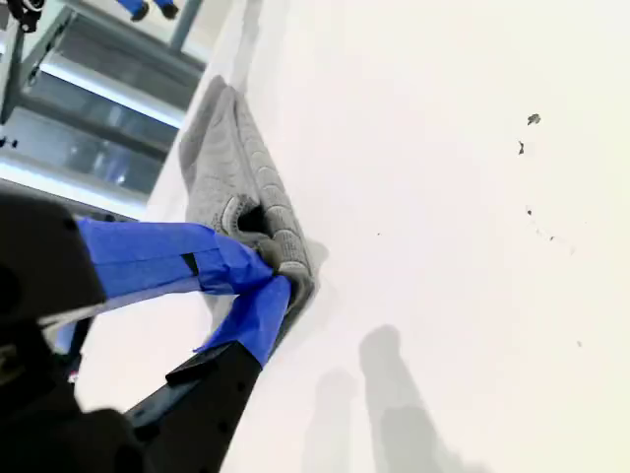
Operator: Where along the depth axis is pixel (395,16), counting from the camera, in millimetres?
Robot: Looks like 211 millimetres.
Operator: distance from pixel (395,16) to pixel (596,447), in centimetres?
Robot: About 19.1 centimetres apart.
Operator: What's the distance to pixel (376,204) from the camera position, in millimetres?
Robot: Estimated at 178 millimetres.
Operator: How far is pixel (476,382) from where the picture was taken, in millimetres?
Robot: About 119 millimetres.
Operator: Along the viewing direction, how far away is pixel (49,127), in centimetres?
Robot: Pixel (49,127) sits about 187.3 centimetres away.
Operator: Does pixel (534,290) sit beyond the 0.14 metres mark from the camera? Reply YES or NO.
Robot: NO
